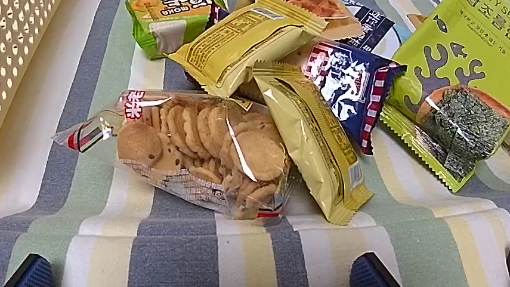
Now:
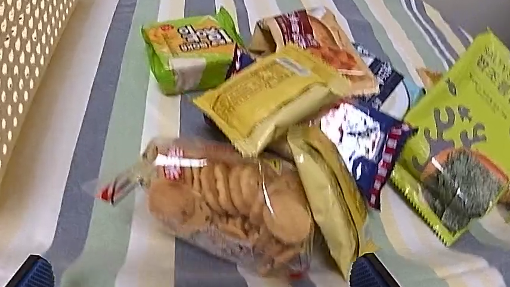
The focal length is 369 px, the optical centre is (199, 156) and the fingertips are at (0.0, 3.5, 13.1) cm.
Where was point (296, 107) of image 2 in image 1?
[268, 48]
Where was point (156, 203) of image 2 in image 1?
[123, 149]
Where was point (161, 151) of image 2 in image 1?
[125, 96]
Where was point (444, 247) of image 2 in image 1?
[449, 194]
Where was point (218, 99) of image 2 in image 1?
[192, 50]
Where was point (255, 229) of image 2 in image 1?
[227, 171]
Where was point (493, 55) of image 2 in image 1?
out of view
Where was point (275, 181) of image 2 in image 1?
[246, 119]
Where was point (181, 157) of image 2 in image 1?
[141, 97]
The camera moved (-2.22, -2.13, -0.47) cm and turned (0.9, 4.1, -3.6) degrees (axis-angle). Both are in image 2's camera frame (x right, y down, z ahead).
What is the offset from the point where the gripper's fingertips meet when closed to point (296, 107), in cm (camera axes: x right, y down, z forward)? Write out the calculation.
Match in image 1: (268, 48)
Lens distortion: small
With the camera's turn undone = (268, 48) rotated by (-0.9, -4.1, 3.6) degrees = (247, 59)
Parallax in x = 247 - 296 = -49 px
Pixels from centre = 247 - 199 = 48 px
Depth = (focal length * move right - pixels from centre * move ahead) / parallax = (369 * (-2.22) - 48 * (-0.47)) / (-49) = (-819.18 - (-22.56)) / (-49) = -796.62 / (-49) = 16.3 cm
Right of the camera ~ 4.4 cm
Down from the camera ~ -2.2 cm
Offset = (right, down, depth) - fingertips = (4.4, -2.2, 16.3) - (0.0, 3.5, 13.1) = (4.4, -5.7, 3.2) cm
Between the fingers? no
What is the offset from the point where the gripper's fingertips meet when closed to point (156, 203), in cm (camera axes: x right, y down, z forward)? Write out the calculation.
Match in image 1: (123, 149)
Lens distortion: small
With the camera's turn undone = (123, 149) rotated by (-0.9, -4.1, 3.6) degrees = (95, 149)
Parallax in x = 95 - 156 = -61 px
Pixels from centre = 95 - 199 = -104 px
Depth = (focal length * move right - pixels from centre * move ahead) / parallax = (369 * (-2.22) - (-104) * (-0.47)) / (-61) = (-819.18 - 48.88) / (-61) = -868.06 / (-61) = 14.2 cm
Right of the camera = (x - centre x) * depth / focal length = (156 - 199) * 14.2 / 369 = -1.7 cm
Down from the camera = (y - centre y) * depth / focal length = (203 - 156) * 14.2 / 369 = 1.8 cm
Offset = (right, down, depth) - fingertips = (-1.7, 1.8, 14.2) - (0.0, 3.5, 13.1) = (-1.7, -1.7, 1.1) cm
Between the fingers? no
